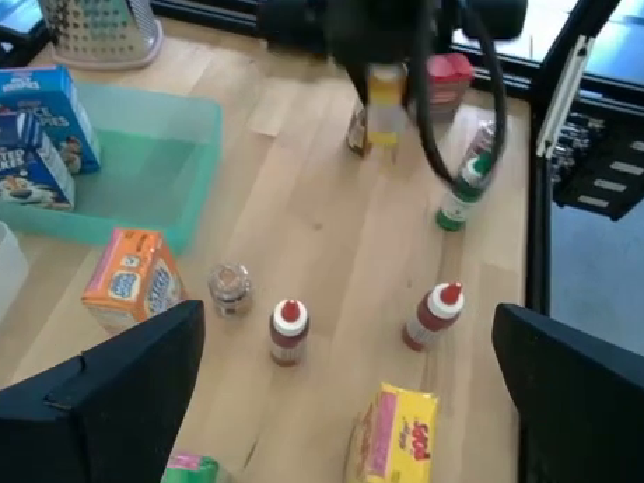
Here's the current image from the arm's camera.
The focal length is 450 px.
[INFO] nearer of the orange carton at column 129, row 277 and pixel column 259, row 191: the orange carton at column 129, row 277
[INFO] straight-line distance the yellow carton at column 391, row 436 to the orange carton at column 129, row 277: 9 inches
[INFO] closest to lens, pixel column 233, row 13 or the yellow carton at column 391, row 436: the yellow carton at column 391, row 436
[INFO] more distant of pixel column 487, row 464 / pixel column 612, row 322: pixel column 612, row 322
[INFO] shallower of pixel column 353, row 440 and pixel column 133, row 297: pixel column 133, row 297
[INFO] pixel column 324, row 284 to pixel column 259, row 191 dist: 6 inches
